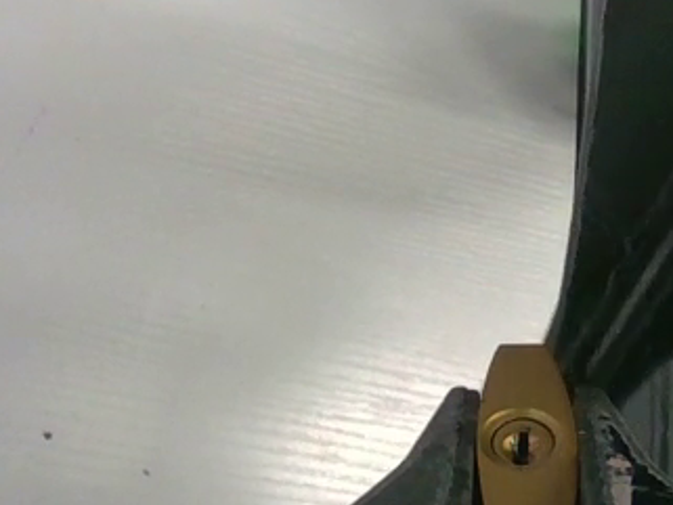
point [133, 426] depth value: 13.8 inches
sensor-to-point [634, 145] distance: 4.4 inches
point [172, 45] depth estimate: 16.1 inches
measured depth of point [541, 42]: 18.3 inches
point [172, 45] to point [541, 42] straight line: 7.2 inches
point [445, 300] distance from lens: 15.8 inches
